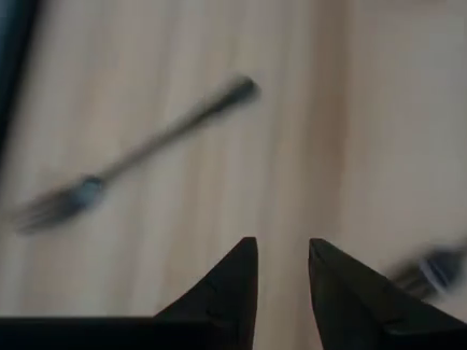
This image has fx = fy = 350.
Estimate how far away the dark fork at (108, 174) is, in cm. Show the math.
Physical span ≈ 21.5 cm
Opposite edges: (19, 229), (257, 86)
Apparent span = sqrt((257 - 19)^2 + (229 - 86)^2) = 278 px
Distance = focal length * physical span / apparent span = 350 * 21.5 / 278 = 27.1 cm
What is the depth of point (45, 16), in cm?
31.5
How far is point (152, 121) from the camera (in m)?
0.273
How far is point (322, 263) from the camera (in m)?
0.090
